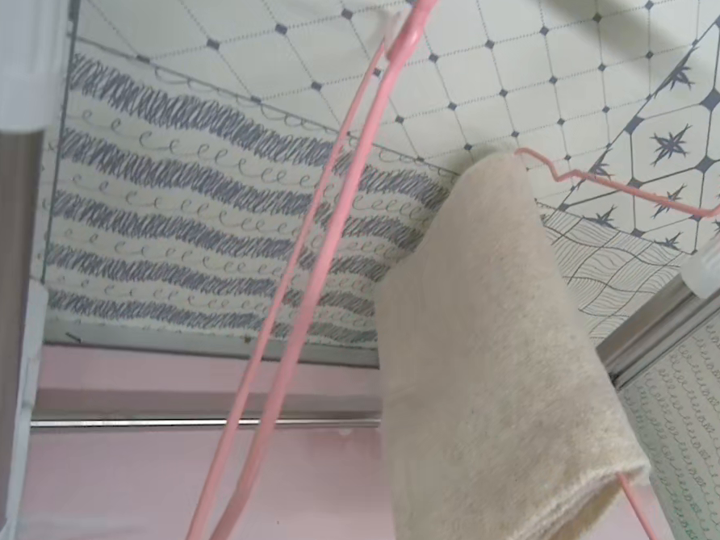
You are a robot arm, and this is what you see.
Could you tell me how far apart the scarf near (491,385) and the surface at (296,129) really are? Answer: 23.9 centimetres
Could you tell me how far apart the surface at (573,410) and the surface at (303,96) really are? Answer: 28.9 centimetres
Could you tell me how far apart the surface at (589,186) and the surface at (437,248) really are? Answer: 19.1 centimetres
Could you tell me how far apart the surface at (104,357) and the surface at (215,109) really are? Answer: 24.8 centimetres
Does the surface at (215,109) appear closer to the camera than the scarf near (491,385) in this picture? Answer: No
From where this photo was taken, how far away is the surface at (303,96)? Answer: 43.7 centimetres
